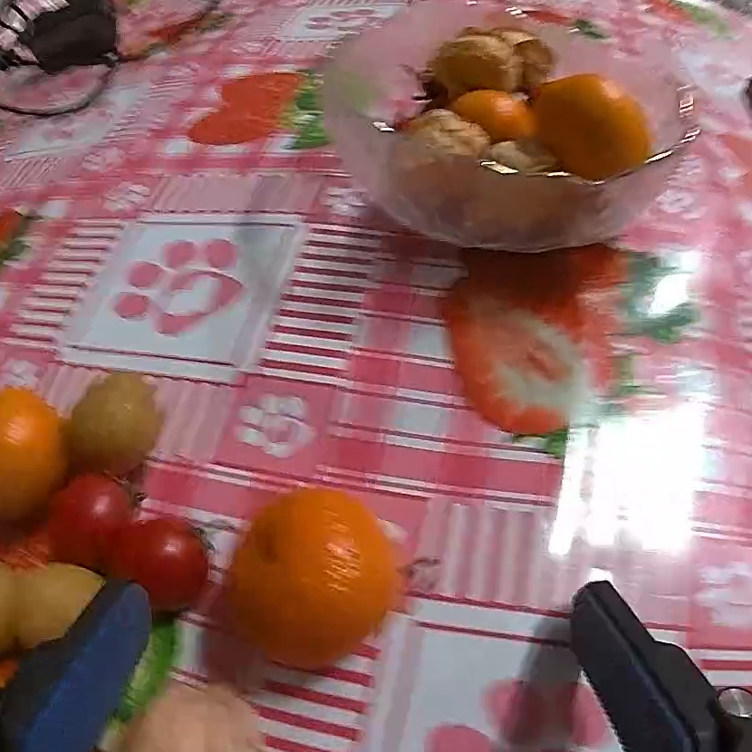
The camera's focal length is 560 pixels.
Q: If you stood behind the lens, would the orange located at column 314, row 576 be on your right compared to the small red tomato located at column 163, row 555?
A: yes
Q: Putting the small red tomato located at column 163, row 555 into the spot the orange located at column 314, row 576 currently occupies means moving it which way in the image, left or right?
A: right
